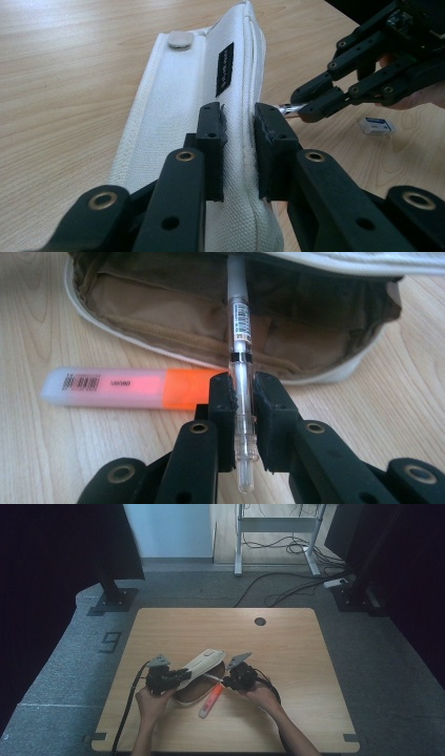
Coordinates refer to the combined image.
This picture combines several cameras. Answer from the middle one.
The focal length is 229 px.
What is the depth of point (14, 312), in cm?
18.5
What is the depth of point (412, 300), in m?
0.161
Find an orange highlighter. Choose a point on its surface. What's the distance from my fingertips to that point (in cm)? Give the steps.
Where the fingertips would meet: pixel (240, 390), depth ≈ 11.2 cm
Orange highlighter: pixel (130, 388), depth ≈ 13.3 cm
Ahead = object depth - fingertip depth = 13.3 - 11.2 = 2.1 cm
Right of the fingertips ≈ -6.2 cm
Down from the fingertips ≈ 0.0 cm
Total distance = √(ahead² + right² + down²) = √(2.1² + (-6.2)² + 0.0²) = 6.5 cm
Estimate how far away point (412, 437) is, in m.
0.126
